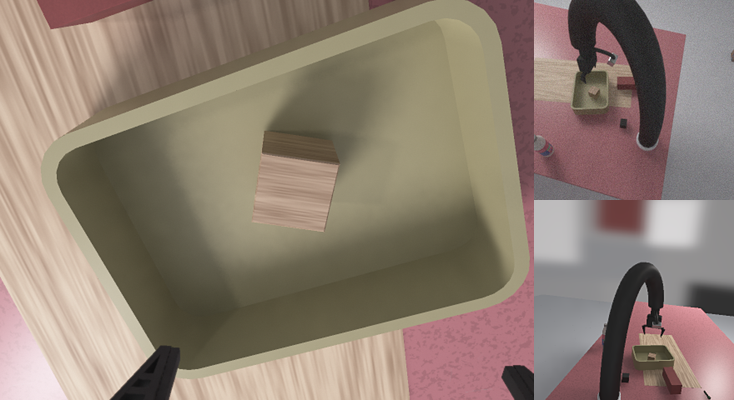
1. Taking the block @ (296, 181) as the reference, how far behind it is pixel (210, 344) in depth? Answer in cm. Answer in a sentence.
Relative to the camera, pixel (210, 344) is deeper than the block @ (296, 181) by 5.9 cm.
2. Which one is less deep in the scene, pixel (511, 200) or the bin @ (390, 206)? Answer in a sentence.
Between pixel (511, 200) and the bin @ (390, 206), the one more in the foreground is pixel (511, 200).
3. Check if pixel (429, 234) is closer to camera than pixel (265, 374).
Yes
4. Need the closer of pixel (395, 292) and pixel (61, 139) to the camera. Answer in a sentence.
Between pixel (395, 292) and pixel (61, 139), the lens is nearest to pixel (61, 139).
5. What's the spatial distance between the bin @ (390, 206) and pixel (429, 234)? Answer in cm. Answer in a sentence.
The bin @ (390, 206) and pixel (429, 234) sit about 3.2 cm from each other.
